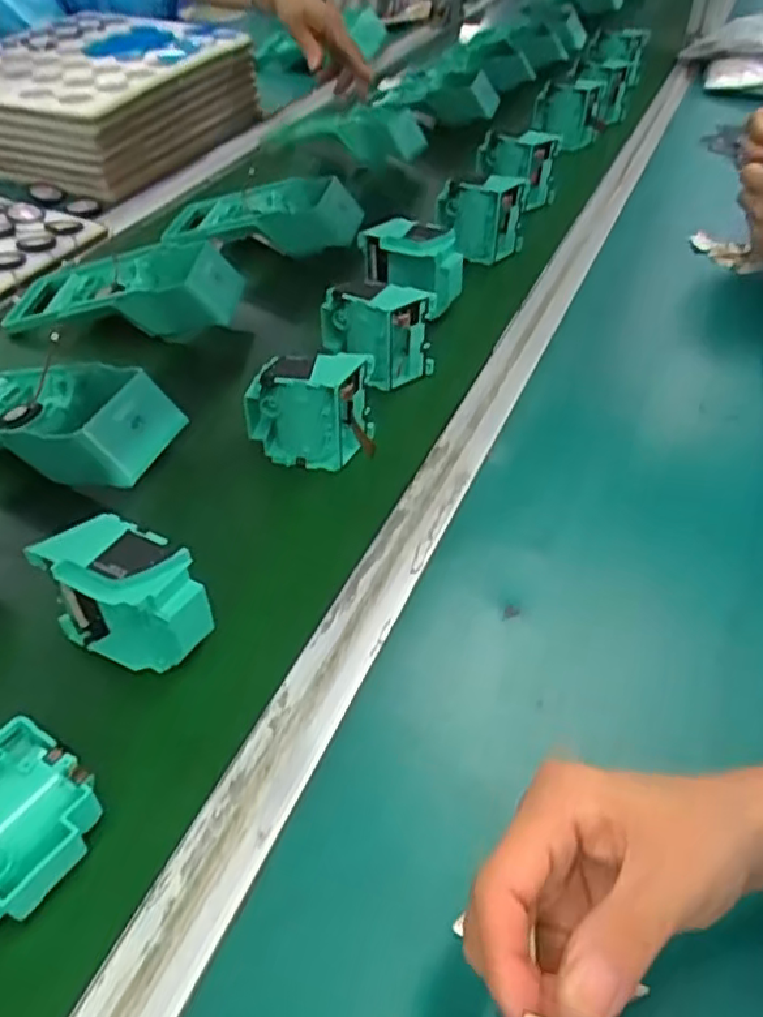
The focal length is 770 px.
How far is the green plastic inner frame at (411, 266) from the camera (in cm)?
66.8
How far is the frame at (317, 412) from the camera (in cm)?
53.2
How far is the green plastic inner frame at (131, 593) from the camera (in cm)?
40.7
